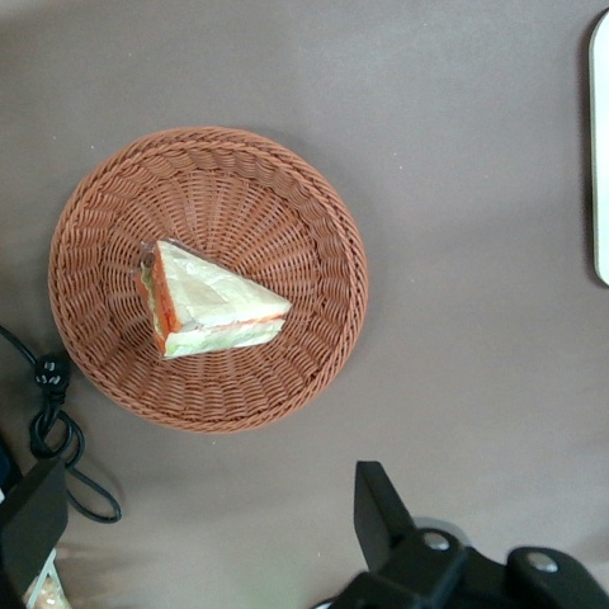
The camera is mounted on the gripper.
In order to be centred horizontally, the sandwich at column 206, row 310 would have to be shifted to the right.
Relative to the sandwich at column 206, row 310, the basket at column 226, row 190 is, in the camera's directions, 14 millimetres to the right, 113 millimetres up and 59 millimetres forward.
